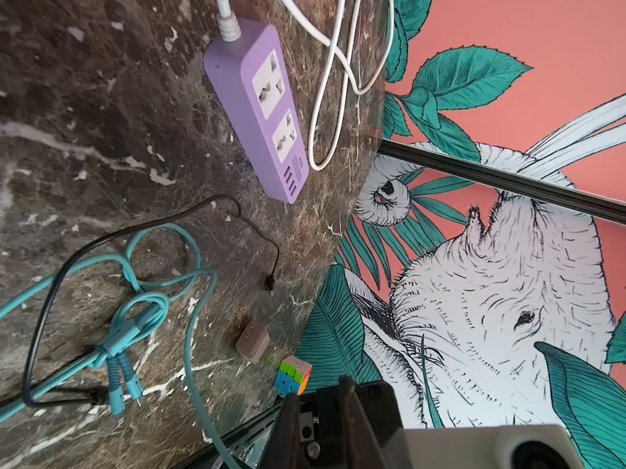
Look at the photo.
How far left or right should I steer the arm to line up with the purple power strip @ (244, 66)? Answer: 49 millimeters left.
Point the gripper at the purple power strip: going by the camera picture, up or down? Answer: Up.
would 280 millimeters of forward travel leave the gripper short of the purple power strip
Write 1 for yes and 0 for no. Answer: 0
